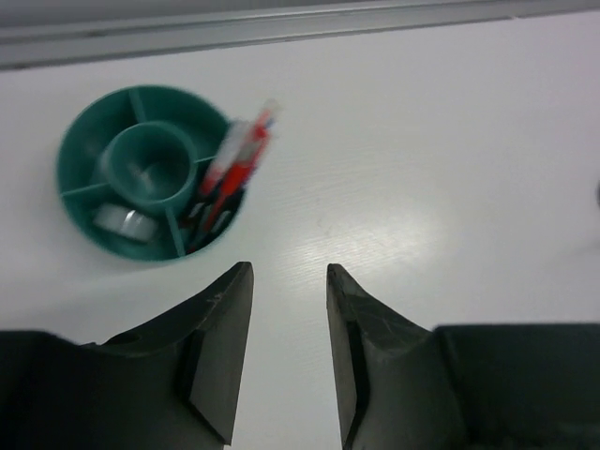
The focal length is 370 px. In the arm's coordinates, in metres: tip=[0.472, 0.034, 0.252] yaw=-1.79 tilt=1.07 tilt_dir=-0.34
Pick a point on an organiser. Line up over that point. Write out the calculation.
Organiser: at (138, 152)
Spot straight below the gripper: (247, 285)
Offset right in the picture ~ -0.101 m
Offset up in the picture ~ 0.111 m
Picture right, in the arm's axes = (cos(yaw), sin(yaw)) = (cos(-1.79), sin(-1.79)) = (-0.217, -0.976)
Picture up, in the arm's axes = (-sin(yaw), cos(yaw)) = (0.976, -0.217)
Move = offset right * picture right + offset up * picture up = -0.101 * (-0.217, -0.976) + 0.111 * (0.976, -0.217) = (0.130, 0.074) m
Target = tip + move = (0.472, 0.034) + (0.130, 0.074) = (0.602, 0.108) m
Distance to move = sqrt(0.130**2 + 0.074**2) = 0.150 m
Lined up already (within 0.02 m)? 0.150 >= 0.02, so no
